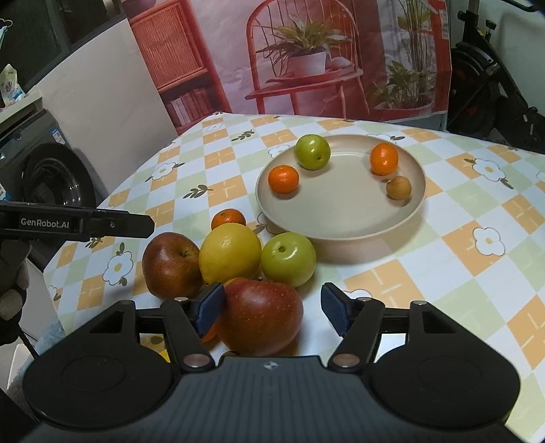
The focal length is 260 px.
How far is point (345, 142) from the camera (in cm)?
33.7
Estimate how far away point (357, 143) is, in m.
0.330
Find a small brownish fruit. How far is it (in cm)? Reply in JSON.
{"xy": [171, 271], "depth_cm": 20.8}
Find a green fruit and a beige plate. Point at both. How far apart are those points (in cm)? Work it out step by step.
Green fruit: at (288, 256), depth ≈ 19.9 cm
Beige plate: at (339, 200), depth ≈ 28.0 cm
Gap in the image plane ≈ 8.2 cm
Depth gap = 28.0 − 19.9 = 8.1 cm
Distance = √(gap in the image plane² + depth gap²) = √(8.2² + 8.1²) = 11.5 cm
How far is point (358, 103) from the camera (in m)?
0.899
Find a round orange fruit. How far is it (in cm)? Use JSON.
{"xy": [383, 159], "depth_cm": 27.4}
